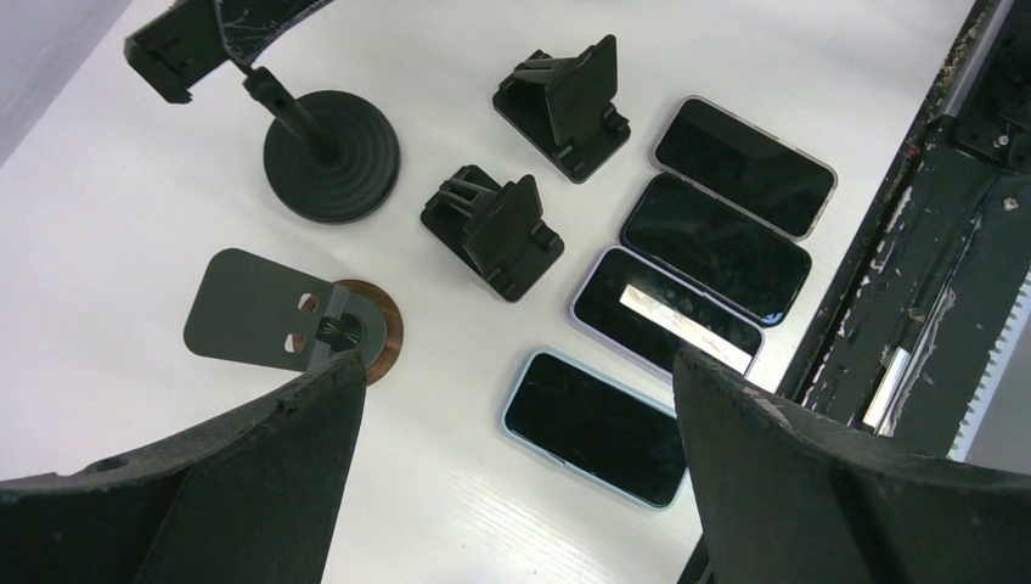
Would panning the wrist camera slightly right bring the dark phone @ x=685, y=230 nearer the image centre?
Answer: Yes.
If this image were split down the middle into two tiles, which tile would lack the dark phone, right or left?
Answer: Left.
